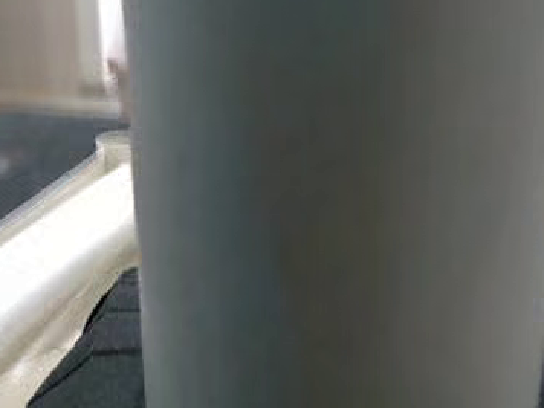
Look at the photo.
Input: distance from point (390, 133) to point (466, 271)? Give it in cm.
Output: The direct distance between point (390, 133) and point (466, 271) works out to 1.4 cm.
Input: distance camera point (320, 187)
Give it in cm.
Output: The depth of point (320, 187) is 5.0 cm.
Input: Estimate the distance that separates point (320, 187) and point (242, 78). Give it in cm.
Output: Point (320, 187) and point (242, 78) sit about 1.1 cm from each other.
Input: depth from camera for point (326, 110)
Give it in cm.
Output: In camera coordinates, point (326, 110) has a depth of 4.8 cm.
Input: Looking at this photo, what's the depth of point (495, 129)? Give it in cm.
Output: The depth of point (495, 129) is 5.0 cm.
